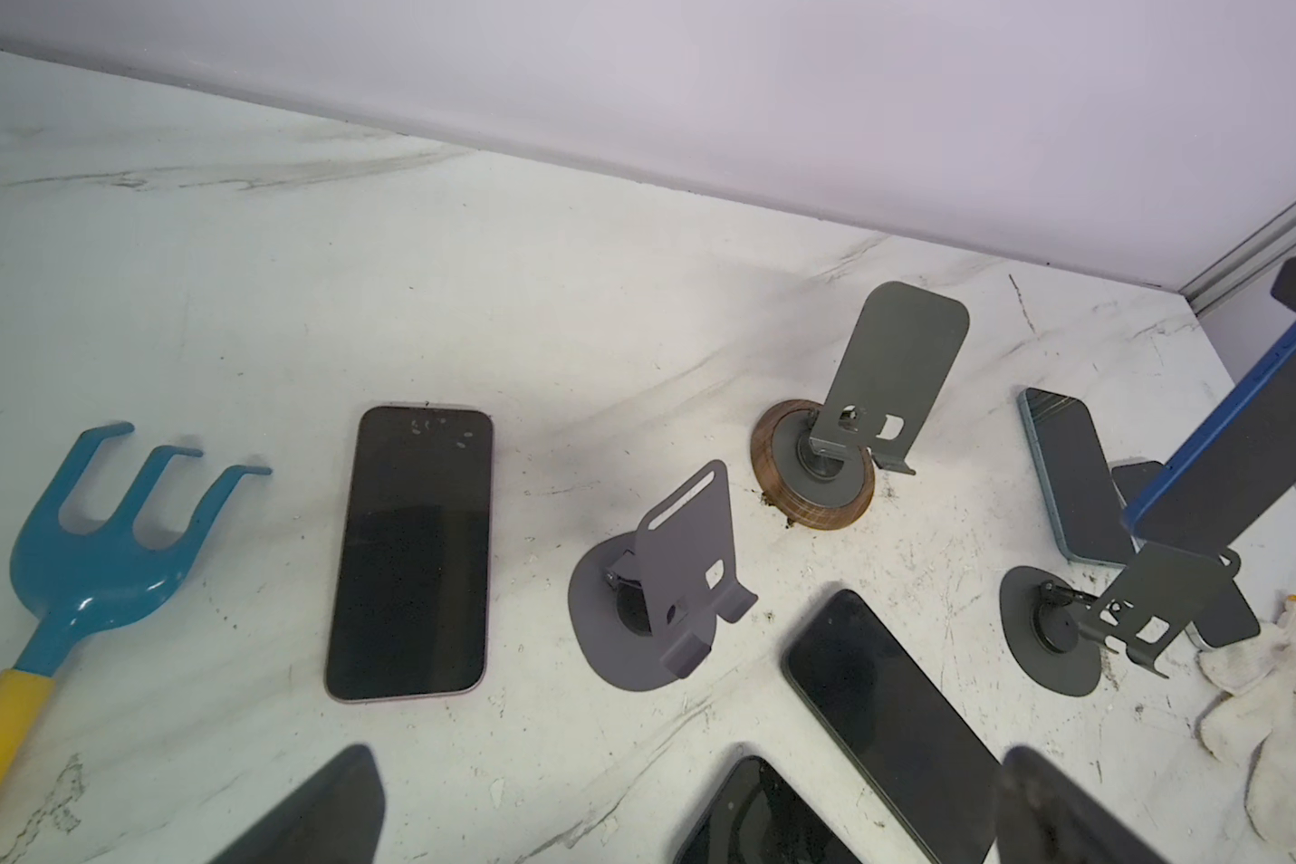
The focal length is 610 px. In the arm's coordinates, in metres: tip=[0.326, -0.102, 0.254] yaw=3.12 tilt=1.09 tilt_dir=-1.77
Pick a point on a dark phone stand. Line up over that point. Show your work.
Dark phone stand: at (1054, 629)
Where the gripper would land: (538, 844)
Offset right in the picture ≈ 0.334 m
Offset up in the picture ≈ 0.120 m
Picture right, in the arm's axes = (cos(yaw), sin(yaw)) = (cos(3.12), sin(3.12)) = (-1.000, 0.022)
Picture up, in the arm's axes = (-sin(yaw), cos(yaw)) = (-0.022, -1.000)
Move = offset right × picture right + offset up × picture up = 0.334 × (-1.000, 0.022) + 0.120 × (-0.022, -1.000) = (-0.337, -0.113) m
New position = tip + move = (0.326, -0.102) + (-0.337, -0.113) = (-0.011, -0.215) m
Distance to move = √((-0.337)² + (-0.113)²) = 0.355 m
Lined up to begin with (within 0.02 m)? 0.355 ≥ 0.02, so no
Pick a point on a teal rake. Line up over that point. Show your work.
Teal rake: at (114, 539)
Where the gripper would land: (538, 844)
Offset right in the picture ≈ -0.200 m
Offset up in the picture ≈ 0.104 m
Picture right, in the arm's axes = (cos(yaw), sin(yaw)) = (cos(3.12), sin(3.12)) = (-1.000, 0.022)
Picture up, in the arm's axes = (-sin(yaw), cos(yaw)) = (-0.022, -1.000)
Move = offset right × picture right + offset up × picture up = -0.200 × (-1.000, 0.022) + 0.104 × (-0.022, -1.000) = (0.198, -0.108) m
New position = tip + move = (0.326, -0.102) + (0.198, -0.108) = (0.524, -0.210) m
Distance to move = √(0.198² + (-0.108)²) = 0.226 m
Lined up to begin with (within 0.02 m)? 0.226 ≥ 0.02, so no
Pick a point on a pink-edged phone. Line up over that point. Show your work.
Pink-edged phone: at (410, 553)
Where the gripper would land: (538, 844)
Offset right in the picture ≈ -0.083 m
Offset up in the picture ≈ 0.118 m
Picture right, in the arm's axes = (cos(yaw), sin(yaw)) = (cos(3.12), sin(3.12)) = (-1.000, 0.022)
Picture up, in the arm's axes = (-sin(yaw), cos(yaw)) = (-0.022, -1.000)
Move = offset right × picture right + offset up × picture up = -0.083 × (-1.000, 0.022) + 0.118 × (-0.022, -1.000) = (0.080, -0.120) m
New position = tip + move = (0.326, -0.102) + (0.080, -0.120) = (0.406, -0.222) m
Distance to move = √(0.080² + (-0.120)²) = 0.144 m
Lined up to begin with (within 0.02 m)? 0.144 ≥ 0.02, so no
